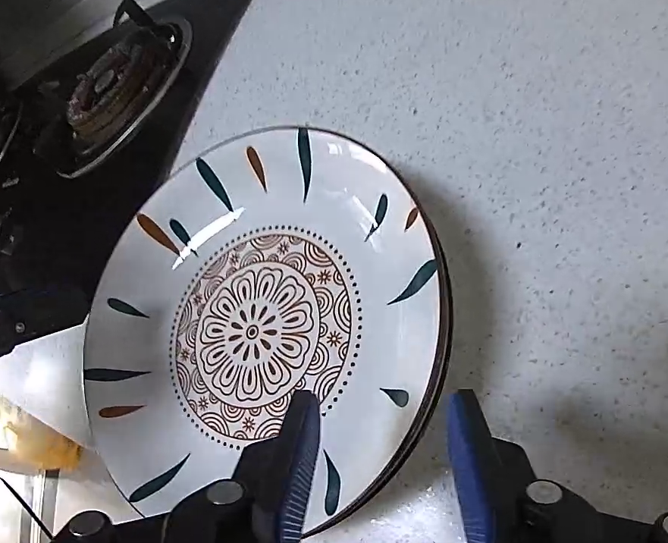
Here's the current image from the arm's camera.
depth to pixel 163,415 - 22 centimeters.
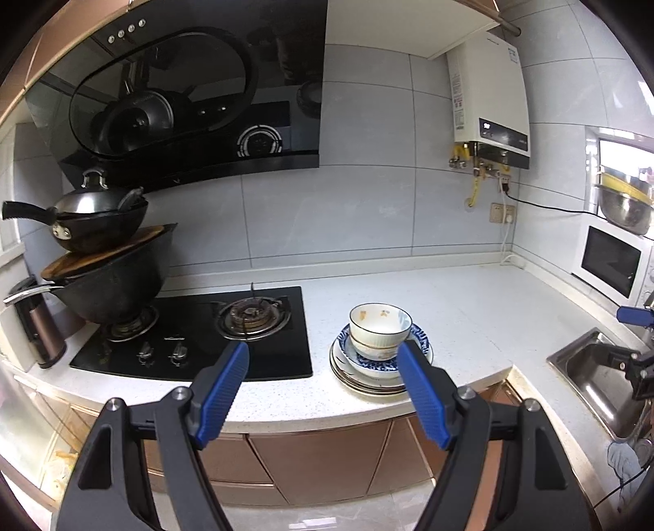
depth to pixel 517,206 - 87 centimeters.
